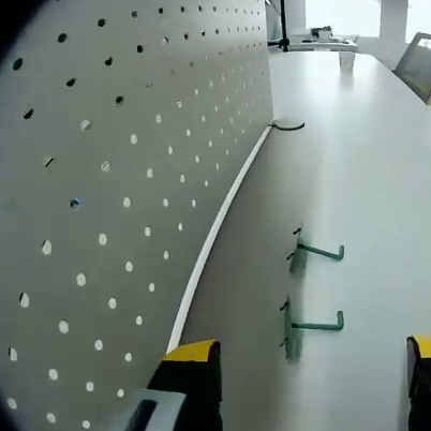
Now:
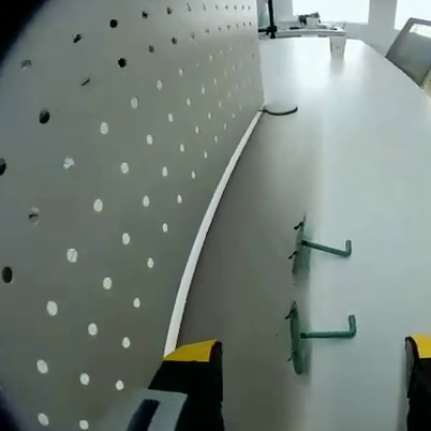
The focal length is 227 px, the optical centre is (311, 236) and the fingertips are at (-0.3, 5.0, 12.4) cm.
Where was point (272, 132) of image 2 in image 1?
[280, 147]
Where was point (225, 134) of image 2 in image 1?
[235, 148]
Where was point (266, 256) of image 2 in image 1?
[266, 258]
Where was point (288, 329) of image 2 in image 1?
[282, 320]
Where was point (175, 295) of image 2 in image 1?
[180, 299]
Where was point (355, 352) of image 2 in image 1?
[343, 344]
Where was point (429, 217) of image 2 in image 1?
[422, 226]
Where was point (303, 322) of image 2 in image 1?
[295, 314]
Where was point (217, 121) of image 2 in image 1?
[228, 136]
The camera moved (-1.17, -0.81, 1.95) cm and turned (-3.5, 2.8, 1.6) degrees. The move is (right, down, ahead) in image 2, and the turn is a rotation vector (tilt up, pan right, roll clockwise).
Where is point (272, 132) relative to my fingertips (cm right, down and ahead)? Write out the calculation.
In image 1: (280, 147)
Lens distortion: too large to triangulate
Estimated depth ≈ 27.9 cm
Right of the camera ≈ -5.2 cm
Down from the camera ≈ -13.9 cm
Offset = (right, down, depth) - fingertips = (-5.2, -13.9, 27.9) - (-0.3, 5.0, 12.4) = (-4.9, -18.9, 15.5) cm
Between the fingers? no
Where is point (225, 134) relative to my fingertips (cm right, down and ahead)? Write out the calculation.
In image 1: (235, 148)
Lens distortion: too large to triangulate
Estimated depth ≈ 20.5 cm
Right of the camera ≈ -8.8 cm
Down from the camera ≈ -10.5 cm
Offset = (right, down, depth) - fingertips = (-8.8, -10.5, 20.5) - (-0.3, 5.0, 12.4) = (-8.5, -15.5, 8.1) cm
Between the fingers? no
